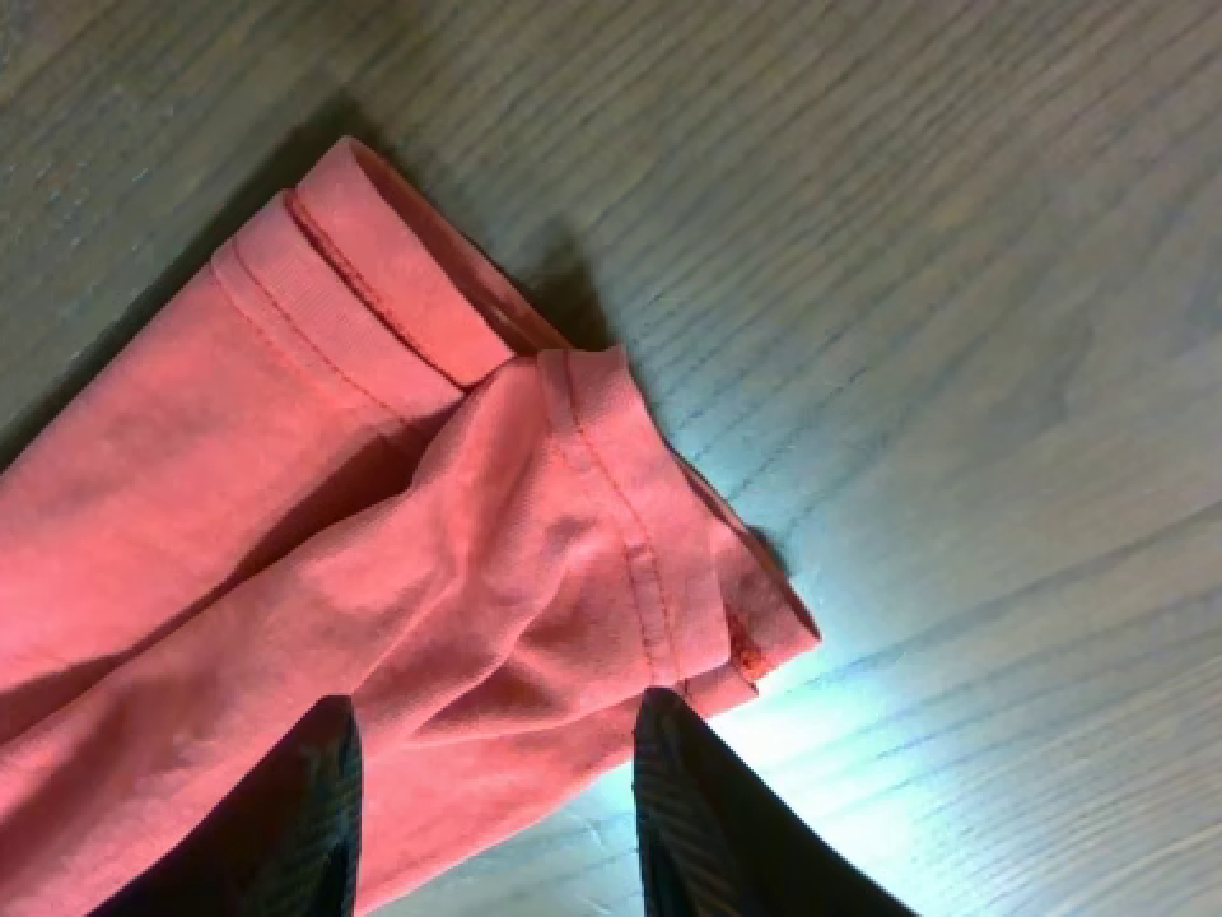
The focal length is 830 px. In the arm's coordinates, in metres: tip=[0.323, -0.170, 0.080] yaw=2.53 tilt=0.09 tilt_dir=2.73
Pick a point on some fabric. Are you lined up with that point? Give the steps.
Fabric: at (360, 500)
Where the gripper would land: (459, 473)
Offset right in the picture ≈ -0.021 m
Offset up in the picture ≈ -0.011 m
Picture right, in the arm's axes = (cos(yaw), sin(yaw)) = (cos(2.53), sin(2.53)) = (-0.819, 0.574)
Picture up, in the arm's axes = (-sin(yaw), cos(yaw)) = (-0.574, -0.819)
Move = offset right × picture right + offset up × picture up = -0.021 × (-0.819, 0.574) + (-0.011) × (-0.574, -0.819) = (0.024, -0.003) m
New position = tip + move = (0.323, -0.170) + (0.024, -0.003) = (0.347, -0.173) m
Length of the move = √(0.024² + (-0.003)²) = 0.024 m
Lined up (within 0.02 m)? 0.024 ≥ 0.02, so no
